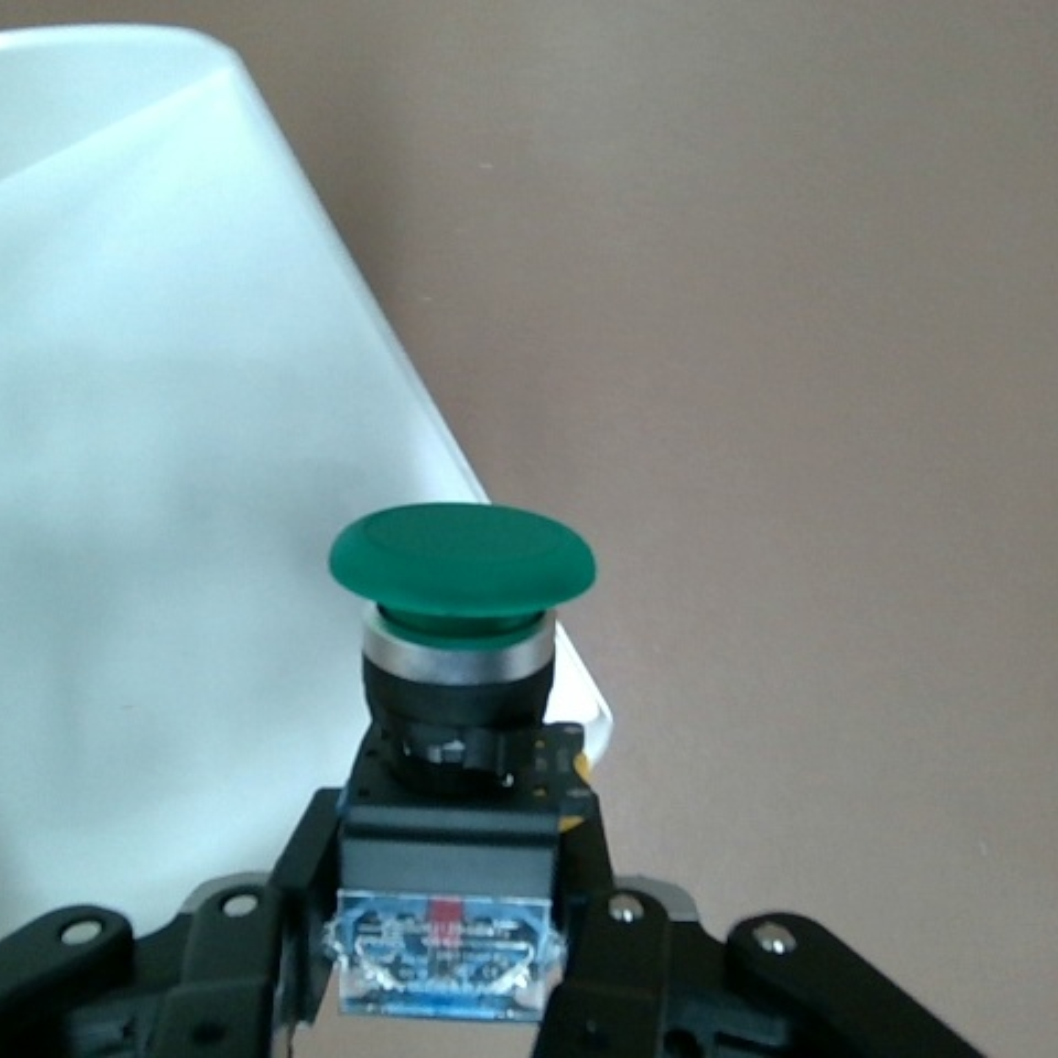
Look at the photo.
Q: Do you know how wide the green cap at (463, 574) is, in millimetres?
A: 38mm
